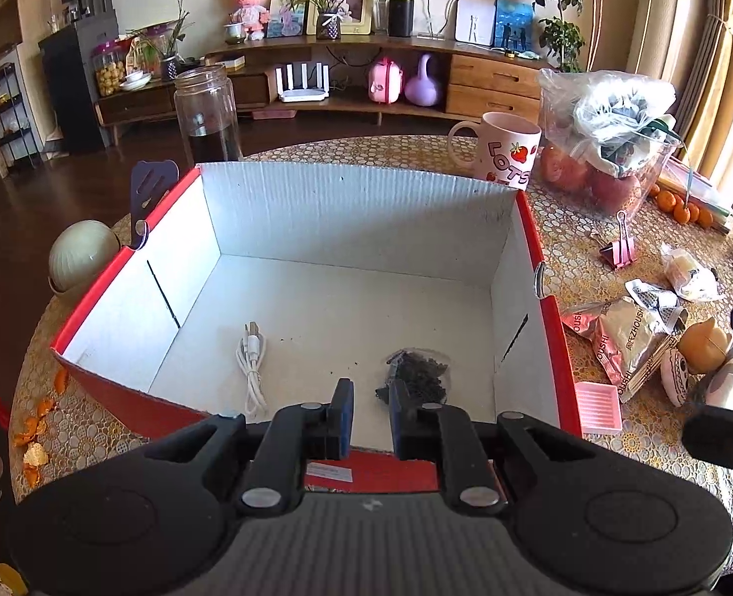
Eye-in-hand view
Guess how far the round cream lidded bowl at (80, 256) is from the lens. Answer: 26.8 centimeters
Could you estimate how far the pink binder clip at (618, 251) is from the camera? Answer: 36.1 centimeters
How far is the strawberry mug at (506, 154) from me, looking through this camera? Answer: 41.3 centimeters
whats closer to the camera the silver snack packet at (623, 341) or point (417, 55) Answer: the silver snack packet at (623, 341)
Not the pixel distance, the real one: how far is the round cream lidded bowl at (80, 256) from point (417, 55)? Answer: 166.4 centimeters
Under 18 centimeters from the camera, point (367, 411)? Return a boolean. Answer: false
